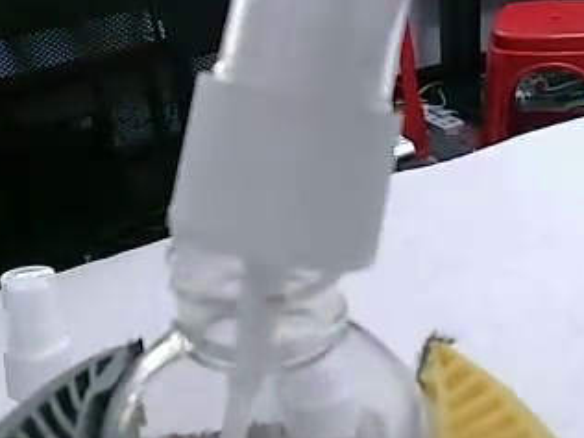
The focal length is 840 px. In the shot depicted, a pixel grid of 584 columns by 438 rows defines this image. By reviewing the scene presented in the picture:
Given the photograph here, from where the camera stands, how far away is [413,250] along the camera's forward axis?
459mm

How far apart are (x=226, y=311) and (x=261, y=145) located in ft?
0.088

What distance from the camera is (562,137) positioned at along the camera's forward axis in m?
0.552

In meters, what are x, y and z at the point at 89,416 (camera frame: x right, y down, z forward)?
(-0.034, 0.034, 0.142)

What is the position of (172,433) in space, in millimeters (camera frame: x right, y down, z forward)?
(-19, 34, 132)

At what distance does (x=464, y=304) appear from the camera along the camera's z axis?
0.426 metres

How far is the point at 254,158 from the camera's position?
0.373 feet

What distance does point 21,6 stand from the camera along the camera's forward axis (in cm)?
59.6

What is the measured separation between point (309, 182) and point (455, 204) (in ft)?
1.284

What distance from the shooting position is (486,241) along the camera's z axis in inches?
18.37

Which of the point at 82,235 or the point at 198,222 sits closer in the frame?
the point at 198,222

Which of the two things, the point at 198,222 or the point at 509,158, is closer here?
the point at 198,222

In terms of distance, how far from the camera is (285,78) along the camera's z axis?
11.1 cm

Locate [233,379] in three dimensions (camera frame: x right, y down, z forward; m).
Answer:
(-0.009, 0.025, 0.129)

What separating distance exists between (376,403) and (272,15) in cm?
6.4

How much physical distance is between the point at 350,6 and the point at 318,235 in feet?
0.102

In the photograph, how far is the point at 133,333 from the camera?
41.1cm

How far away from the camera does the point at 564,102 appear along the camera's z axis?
5.628 feet

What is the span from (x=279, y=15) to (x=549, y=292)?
353mm
